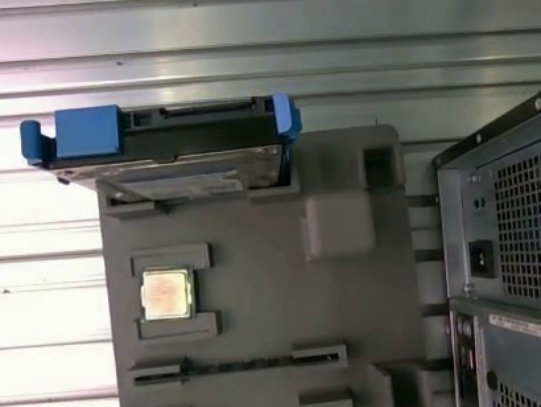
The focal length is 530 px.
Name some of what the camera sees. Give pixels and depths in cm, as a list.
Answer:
- disk (178, 155): 22.6 cm
- fixture (257, 309): 36.3 cm

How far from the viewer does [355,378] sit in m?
0.36

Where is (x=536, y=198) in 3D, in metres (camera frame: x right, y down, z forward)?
(0.136, -0.002, 0.264)

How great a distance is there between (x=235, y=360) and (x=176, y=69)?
214 millimetres

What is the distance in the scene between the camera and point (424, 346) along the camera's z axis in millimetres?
363

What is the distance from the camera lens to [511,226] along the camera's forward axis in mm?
293

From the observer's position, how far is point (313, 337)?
36.2 centimetres

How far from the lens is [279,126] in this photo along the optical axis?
8.60 inches

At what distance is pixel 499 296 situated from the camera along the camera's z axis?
31.3 centimetres

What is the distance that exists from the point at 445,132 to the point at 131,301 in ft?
0.84

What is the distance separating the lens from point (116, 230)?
0.37 metres

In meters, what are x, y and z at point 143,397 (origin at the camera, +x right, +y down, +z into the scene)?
(-0.088, 0.134, 0.357)

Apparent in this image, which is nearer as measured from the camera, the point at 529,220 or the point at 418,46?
the point at 529,220

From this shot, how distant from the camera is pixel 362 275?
0.37 m

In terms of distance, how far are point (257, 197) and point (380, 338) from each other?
0.436ft

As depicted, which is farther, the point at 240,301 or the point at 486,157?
the point at 240,301

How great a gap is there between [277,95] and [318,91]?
0.579 feet
